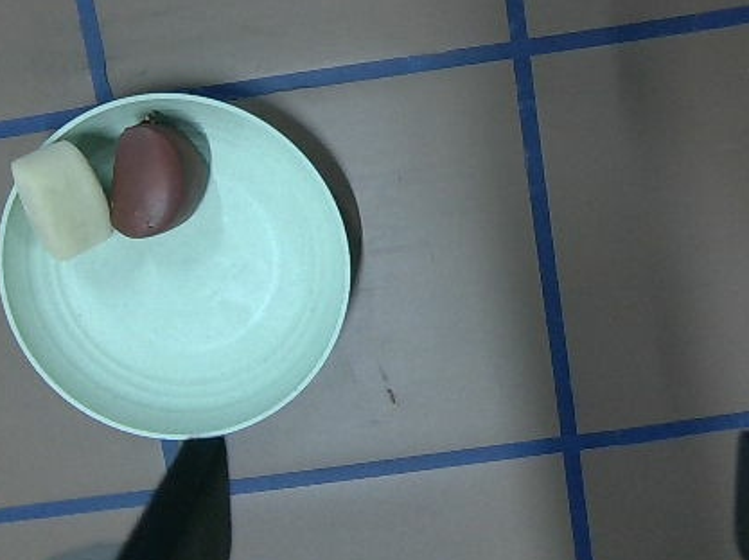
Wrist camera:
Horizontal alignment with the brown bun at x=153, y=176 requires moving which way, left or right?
Left
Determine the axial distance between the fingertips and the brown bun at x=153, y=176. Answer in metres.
About 0.29m
